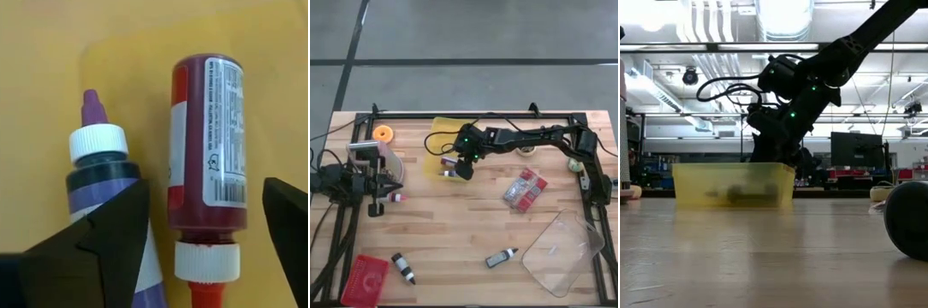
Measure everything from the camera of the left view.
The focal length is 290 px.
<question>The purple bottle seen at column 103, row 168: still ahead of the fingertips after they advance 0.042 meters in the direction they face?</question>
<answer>No</answer>
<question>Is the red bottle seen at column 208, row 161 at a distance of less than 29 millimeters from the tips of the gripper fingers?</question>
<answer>Yes</answer>
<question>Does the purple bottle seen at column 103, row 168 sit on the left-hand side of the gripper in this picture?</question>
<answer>Yes</answer>
